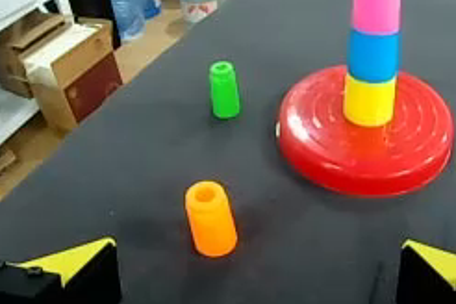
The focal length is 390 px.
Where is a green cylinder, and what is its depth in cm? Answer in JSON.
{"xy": [225, 93], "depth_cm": 40.1}
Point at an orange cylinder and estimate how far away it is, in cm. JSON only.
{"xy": [210, 214], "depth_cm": 25.1}
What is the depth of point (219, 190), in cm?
25.7
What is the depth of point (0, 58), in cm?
141.3
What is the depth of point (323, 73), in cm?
42.3
